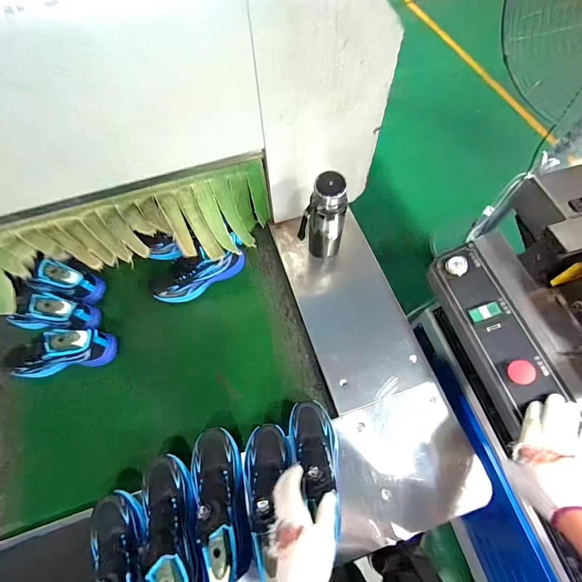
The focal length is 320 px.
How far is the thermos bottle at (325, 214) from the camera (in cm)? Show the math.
Endpoints: (335, 171), (315, 258)
Physical size ≈ 21.1 cm
Apparent size = √((335 − 315)² + (258 − 171)²) = 89 px
Depth = focal length × physical size ÷ apparent size = 320 × 21.1 ÷ 89 = 75.9 cm
